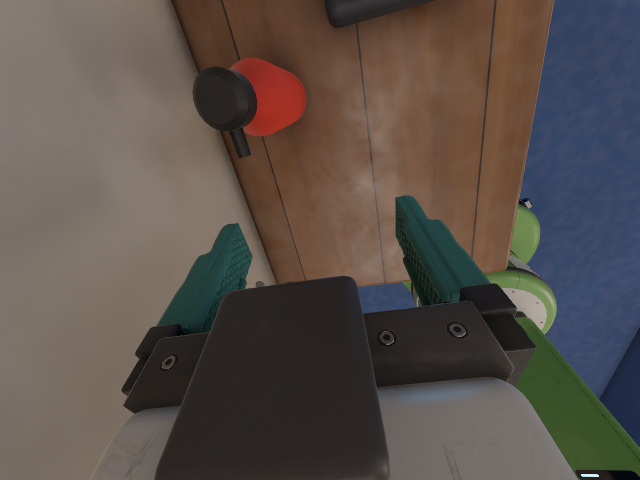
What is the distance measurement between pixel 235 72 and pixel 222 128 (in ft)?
0.112

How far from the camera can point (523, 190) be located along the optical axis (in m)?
1.074

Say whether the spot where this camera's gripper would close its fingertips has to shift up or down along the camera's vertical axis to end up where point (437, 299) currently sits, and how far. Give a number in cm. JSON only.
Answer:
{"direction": "down", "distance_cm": 3.1}

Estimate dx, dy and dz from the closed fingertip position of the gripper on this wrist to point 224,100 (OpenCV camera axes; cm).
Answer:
(-5.7, -7.8, -0.6)

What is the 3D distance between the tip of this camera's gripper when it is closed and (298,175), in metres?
0.224

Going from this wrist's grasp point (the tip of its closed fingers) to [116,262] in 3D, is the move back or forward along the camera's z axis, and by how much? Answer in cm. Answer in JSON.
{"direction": "forward", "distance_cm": 2.2}

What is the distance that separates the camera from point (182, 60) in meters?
0.290

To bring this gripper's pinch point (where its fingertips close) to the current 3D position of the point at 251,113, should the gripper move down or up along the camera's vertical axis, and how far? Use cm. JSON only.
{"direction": "up", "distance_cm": 7.7}

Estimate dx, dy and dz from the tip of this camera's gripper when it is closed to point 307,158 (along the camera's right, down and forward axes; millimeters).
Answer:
(-17, -107, 192)

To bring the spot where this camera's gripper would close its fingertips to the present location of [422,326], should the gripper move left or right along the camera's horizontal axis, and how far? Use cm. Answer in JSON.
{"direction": "right", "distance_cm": 2.8}

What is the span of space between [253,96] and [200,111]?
3.5 centimetres

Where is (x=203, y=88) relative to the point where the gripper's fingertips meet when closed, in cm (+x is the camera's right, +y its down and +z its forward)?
(-6.9, -8.3, -0.8)

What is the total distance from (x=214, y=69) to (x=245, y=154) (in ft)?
0.165

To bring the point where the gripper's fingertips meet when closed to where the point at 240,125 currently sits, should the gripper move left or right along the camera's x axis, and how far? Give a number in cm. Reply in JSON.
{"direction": "left", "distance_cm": 5.1}

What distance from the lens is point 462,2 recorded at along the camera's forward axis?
0.259 meters

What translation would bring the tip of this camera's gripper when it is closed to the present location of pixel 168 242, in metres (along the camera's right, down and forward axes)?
(-0.138, 0.009, 0.072)

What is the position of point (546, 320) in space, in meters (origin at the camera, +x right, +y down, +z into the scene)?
(0.700, 0.249, 0.776)

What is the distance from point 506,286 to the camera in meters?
0.726

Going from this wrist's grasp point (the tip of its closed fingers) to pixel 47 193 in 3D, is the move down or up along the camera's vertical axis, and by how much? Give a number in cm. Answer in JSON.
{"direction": "up", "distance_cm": 2.0}

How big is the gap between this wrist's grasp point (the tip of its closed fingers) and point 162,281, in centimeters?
15.4
